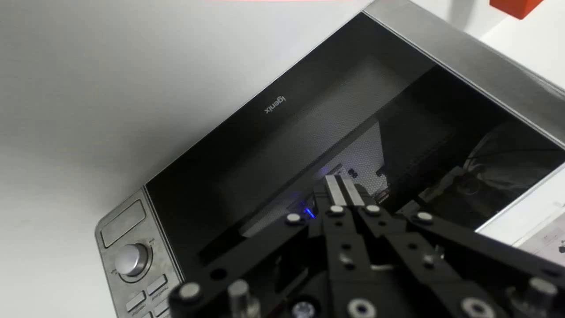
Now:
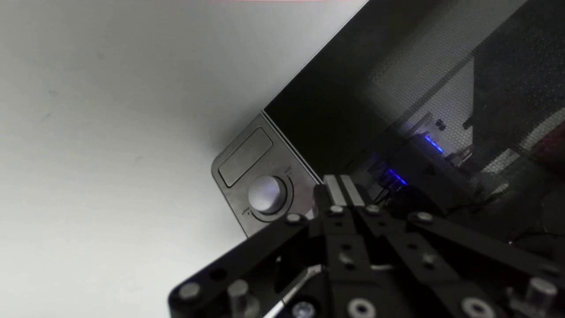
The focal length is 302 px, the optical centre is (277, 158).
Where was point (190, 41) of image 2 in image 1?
[73, 142]
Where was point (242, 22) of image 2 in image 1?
[122, 128]
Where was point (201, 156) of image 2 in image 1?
[90, 214]
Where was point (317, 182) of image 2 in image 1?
[171, 255]
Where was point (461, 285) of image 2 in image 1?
on the gripper
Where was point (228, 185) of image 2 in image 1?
[106, 246]
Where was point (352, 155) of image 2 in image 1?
[198, 235]
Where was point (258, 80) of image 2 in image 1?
[141, 163]
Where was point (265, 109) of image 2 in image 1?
[146, 185]
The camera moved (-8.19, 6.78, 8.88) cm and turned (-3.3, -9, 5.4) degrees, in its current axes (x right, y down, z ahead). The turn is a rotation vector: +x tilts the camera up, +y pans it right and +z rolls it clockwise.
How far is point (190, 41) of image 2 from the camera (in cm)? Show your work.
Match in image 1: (73, 142)
Lens distortion: small
Corrected for the turn = (73, 142) rotated by (3.3, 9, -5.4) degrees = (134, 142)
Shift in y = 142 - 41 = 101 px
Pixels from centre = 142 - 158 = -16 px
Depth = (focal length * move down - pixels from centre * move ahead) / shift = (302 * 6.78 - (-16) * 8.88) / 101 = (2047.56 - (-142.08)) / 101 = 2189.64 / 101 = 21.7 cm
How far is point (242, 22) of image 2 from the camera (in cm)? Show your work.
Match in image 1: (122, 128)
Lens distortion: small
Corrected for the turn = (122, 128) rotated by (3.3, 9, -5.4) degrees = (174, 125)
Shift in y = 125 - 22 = 103 px
Pixels from centre = 125 - 158 = -33 px
Depth = (focal length * move down - pixels from centre * move ahead) / shift = (302 * 6.78 - (-33) * 8.88) / 103 = (2047.56 - (-293.04)) / 103 = 2340.6 / 103 = 22.7 cm
